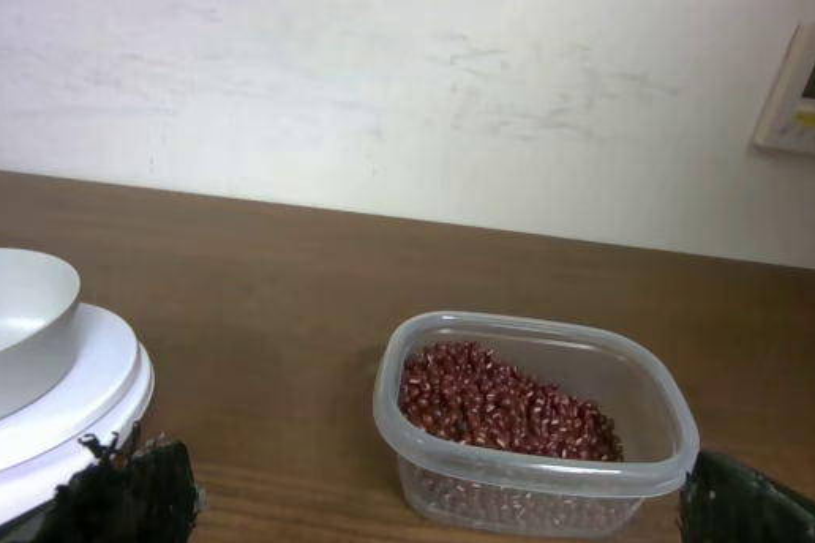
Sideways adjustment for the white bowl near 13,286? (in inches) No need to be exact. Just the number. Positive means right. Answer: -10
how far ahead along the gripper direction is the white bowl near 13,286
(in inches) No need to be exact. Just the number. Answer: 8
